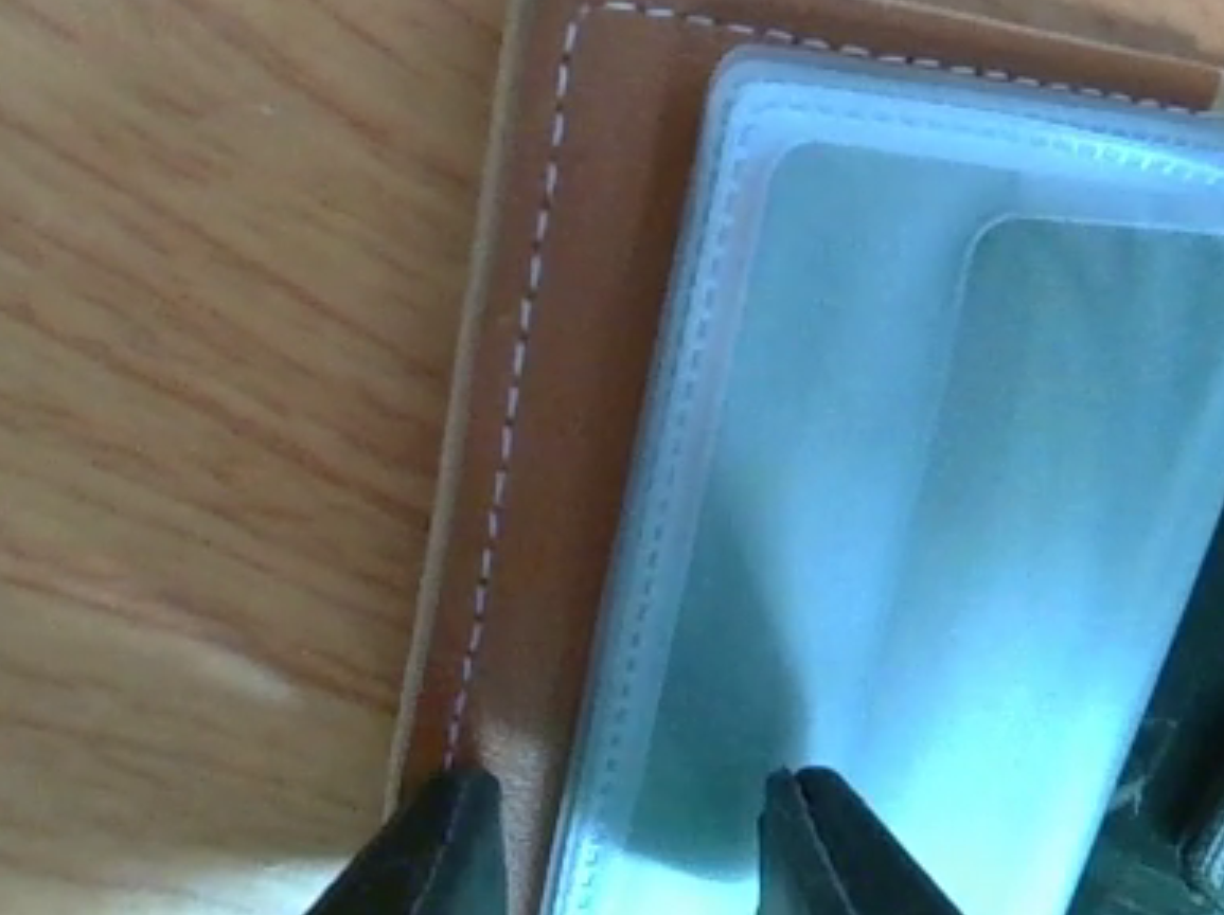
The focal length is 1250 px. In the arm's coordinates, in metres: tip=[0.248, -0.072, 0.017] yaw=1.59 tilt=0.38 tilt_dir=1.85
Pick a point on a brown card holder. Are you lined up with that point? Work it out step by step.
Brown card holder: at (624, 30)
Spot straight below the gripper: (625, 843)
Offset right in the image ≈ 0.002 m
Offset up in the image ≈ 0.059 m
Image right, in the arm's axes = (cos(yaw), sin(yaw)) = (cos(1.59), sin(1.59)) = (-0.019, 1.000)
Image up, in the arm's axes = (-sin(yaw), cos(yaw)) = (-1.000, -0.019)
Move = offset right * image right + offset up * image up = 0.002 * (-0.019, 1.000) + 0.059 * (-1.000, -0.019) = (-0.059, 0.001) m
Goal = tip + move = (0.248, -0.072) + (-0.059, 0.001) = (0.189, -0.071) m
Distance to move = sqrt((-0.059)^2 + 0.001^2) = 0.059 m
Lined up (within 0.02 m)? 0.059 >= 0.02, so no
